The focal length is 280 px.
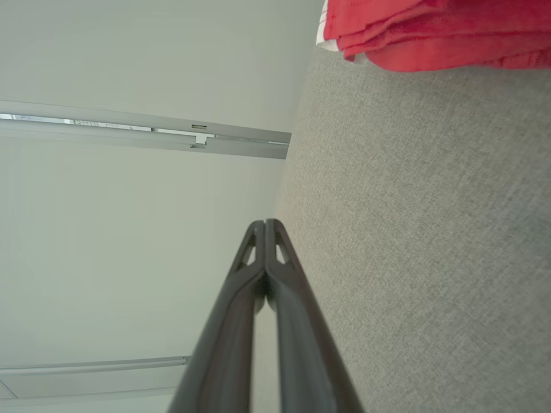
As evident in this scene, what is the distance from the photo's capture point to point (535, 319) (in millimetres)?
115

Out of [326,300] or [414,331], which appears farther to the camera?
[326,300]

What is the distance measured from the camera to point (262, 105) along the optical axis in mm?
630

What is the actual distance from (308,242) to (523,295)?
0.19m

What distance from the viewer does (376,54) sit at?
5.79 inches

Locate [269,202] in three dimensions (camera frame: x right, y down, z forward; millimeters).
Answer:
(-19, -11, 785)

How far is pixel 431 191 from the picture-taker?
16.1 cm

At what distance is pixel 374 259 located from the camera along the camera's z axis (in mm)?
201

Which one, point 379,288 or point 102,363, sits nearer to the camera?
point 379,288

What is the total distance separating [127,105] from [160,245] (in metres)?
0.38

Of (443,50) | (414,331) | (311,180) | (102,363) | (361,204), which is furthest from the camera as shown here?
(102,363)

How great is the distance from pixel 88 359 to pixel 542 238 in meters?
1.25

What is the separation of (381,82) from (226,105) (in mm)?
462

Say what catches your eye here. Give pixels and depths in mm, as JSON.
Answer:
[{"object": "garment", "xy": [451, 31], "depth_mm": 100}]

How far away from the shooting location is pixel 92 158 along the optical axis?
1.897 feet

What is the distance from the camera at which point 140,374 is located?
1061mm

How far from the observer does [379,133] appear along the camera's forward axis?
20.3cm

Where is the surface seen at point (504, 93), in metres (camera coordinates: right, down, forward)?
(0.102, -0.050, 0.128)
